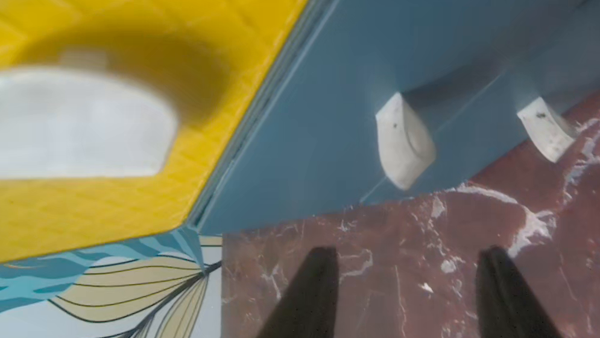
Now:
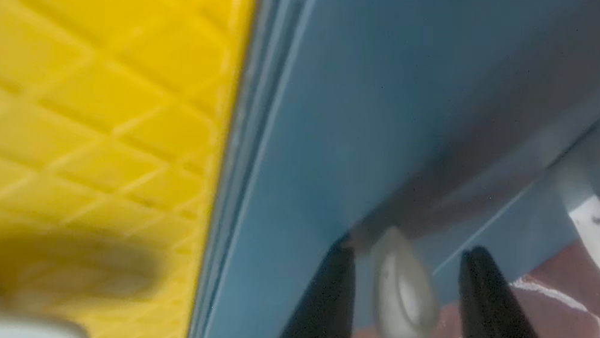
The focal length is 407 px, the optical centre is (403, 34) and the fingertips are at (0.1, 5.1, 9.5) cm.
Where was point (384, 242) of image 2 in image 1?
[393, 103]
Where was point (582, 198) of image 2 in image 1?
[529, 100]
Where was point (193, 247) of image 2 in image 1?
[256, 77]
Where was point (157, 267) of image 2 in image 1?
[222, 92]
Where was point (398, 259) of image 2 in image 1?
[405, 116]
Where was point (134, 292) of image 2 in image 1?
[197, 115]
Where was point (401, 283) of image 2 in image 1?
[408, 130]
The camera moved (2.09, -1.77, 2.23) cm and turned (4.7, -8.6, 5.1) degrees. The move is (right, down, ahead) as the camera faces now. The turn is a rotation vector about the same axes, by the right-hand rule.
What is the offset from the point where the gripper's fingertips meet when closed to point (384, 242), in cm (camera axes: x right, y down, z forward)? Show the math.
In image 1: (393, 103)
Lens distortion: small
With the camera's turn undone = (393, 103) rotated by (-4.7, 8.6, -5.1) degrees = (463, 137)
Shift in y = 137 - 242 = -105 px
Pixels from centre = 137 - 34 = 103 px
Depth = (focal length * move down - pixels from centre * move ahead) / shift = (407 * (-1.77) - 103 * 2.23) / (-105) = (-720.39 - 229.69) / (-105) = -950.08 / (-105) = 9.0 cm
Right of the camera ≈ -0.4 cm
Down from the camera ≈ 4.3 cm
Offset = (right, down, depth) - fingertips = (-0.4, 4.3, 9.0) - (0.1, 5.1, 9.5) = (-0.5, -0.8, -0.5) cm
Is that point where the fingertips would close? yes
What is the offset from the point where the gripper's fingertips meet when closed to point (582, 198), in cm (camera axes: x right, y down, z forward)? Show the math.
In image 1: (529, 100)
Lens distortion: small
With the camera's turn undone = (529, 100) rotated by (-4.7, 8.6, -5.1) degrees = (610, 125)
Shift in y = 125 - 198 = -73 px
Pixels from centre = 125 - 34 = 91 px
Depth = (focal length * move down - pixels from centre * move ahead) / shift = (407 * (-1.77) - 91 * 2.23) / (-73) = (-720.39 - 202.93) / (-73) = -923.32 / (-73) = 12.6 cm
Right of the camera ≈ 5.6 cm
Down from the camera ≈ 4.8 cm
Offset = (right, down, depth) - fingertips = (5.6, 4.8, 12.6) - (0.1, 5.1, 9.5) = (5.5, -0.3, 3.1) cm
Is that point where the fingertips would close? no
